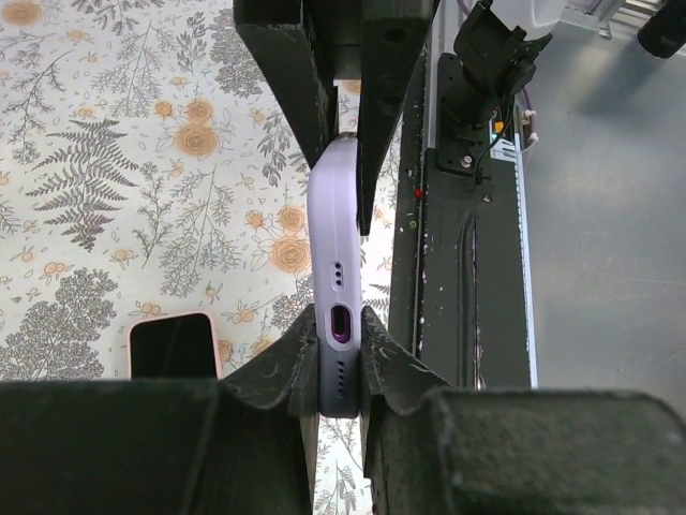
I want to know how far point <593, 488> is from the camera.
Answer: 2.9 cm.
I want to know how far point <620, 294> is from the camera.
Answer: 49.1 cm.
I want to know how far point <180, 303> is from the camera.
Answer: 39.4 cm.
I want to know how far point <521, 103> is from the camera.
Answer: 58.5 cm.
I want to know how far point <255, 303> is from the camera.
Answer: 40.8 cm.
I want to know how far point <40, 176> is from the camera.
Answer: 41.5 cm.
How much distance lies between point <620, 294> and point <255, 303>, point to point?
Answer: 42.2 cm.
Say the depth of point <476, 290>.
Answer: 45.7 cm.
